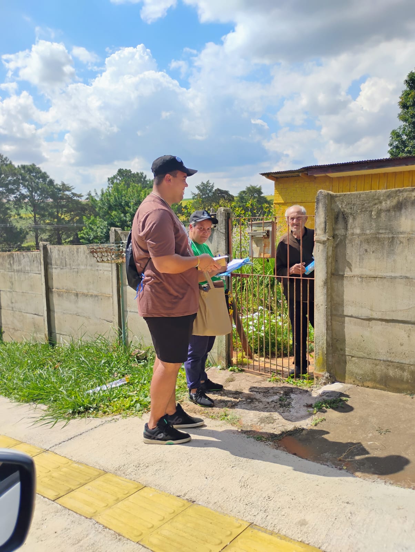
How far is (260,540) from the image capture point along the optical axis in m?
2.17

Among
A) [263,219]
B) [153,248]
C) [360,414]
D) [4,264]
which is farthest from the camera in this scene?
[4,264]

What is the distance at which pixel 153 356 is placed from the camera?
5.61 metres

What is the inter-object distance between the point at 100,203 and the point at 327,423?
35.2 m

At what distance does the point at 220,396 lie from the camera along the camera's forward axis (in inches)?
167

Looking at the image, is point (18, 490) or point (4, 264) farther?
point (4, 264)

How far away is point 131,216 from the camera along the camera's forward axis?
33.9 meters

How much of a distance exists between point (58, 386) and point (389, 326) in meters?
3.55

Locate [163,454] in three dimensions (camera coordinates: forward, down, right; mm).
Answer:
(3123, 1290, -321)

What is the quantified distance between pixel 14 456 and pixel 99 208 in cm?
3702

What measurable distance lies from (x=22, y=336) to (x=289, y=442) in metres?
7.10

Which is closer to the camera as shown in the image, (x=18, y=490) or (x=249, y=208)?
(x=18, y=490)

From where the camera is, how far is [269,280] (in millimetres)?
4629

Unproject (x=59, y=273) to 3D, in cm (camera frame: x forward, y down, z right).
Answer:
(768, -4, -264)

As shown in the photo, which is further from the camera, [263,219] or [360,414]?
[263,219]

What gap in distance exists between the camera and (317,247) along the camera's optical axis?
13.6 feet

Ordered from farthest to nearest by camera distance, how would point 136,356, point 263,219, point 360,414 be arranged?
point 136,356
point 263,219
point 360,414

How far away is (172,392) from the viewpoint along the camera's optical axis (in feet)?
10.7

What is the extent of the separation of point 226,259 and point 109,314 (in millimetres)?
2711

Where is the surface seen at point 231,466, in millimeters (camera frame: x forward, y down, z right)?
(2908, 1282, 162)

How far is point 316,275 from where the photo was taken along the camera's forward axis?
4211 millimetres

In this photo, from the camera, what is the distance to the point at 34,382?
5.15 m

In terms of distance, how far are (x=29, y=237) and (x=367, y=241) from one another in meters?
60.3
